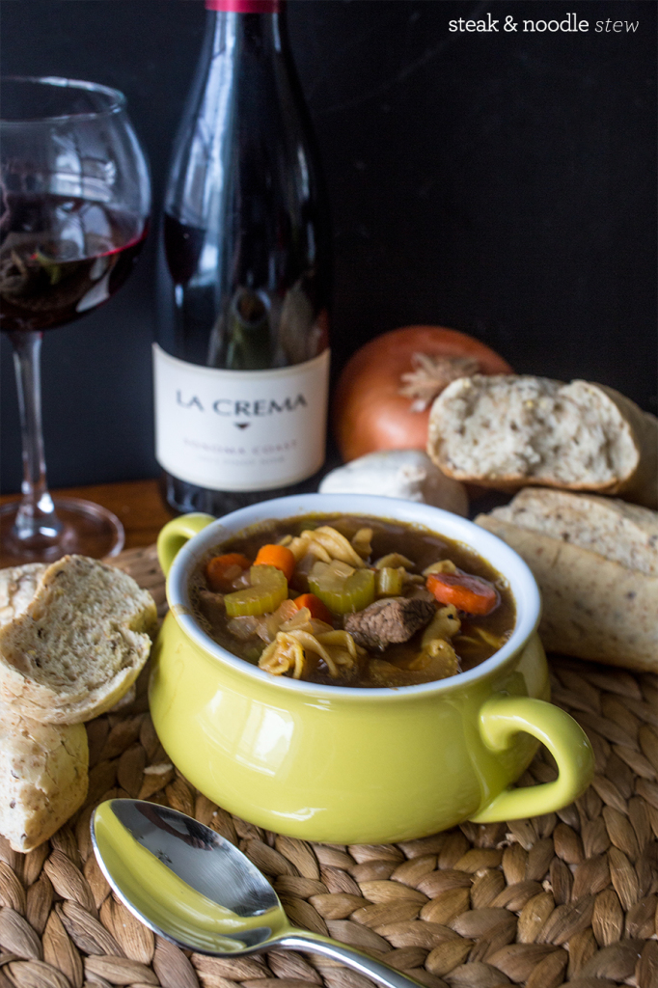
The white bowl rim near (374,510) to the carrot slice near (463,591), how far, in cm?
7.1 centimetres

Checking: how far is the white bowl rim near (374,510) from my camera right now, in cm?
55.4 centimetres

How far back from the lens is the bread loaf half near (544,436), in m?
0.624 metres

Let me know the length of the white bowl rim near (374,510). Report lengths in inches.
5.5 inches

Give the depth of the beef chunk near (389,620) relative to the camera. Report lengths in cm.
47.4 centimetres

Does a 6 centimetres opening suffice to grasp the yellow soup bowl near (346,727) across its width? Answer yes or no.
no

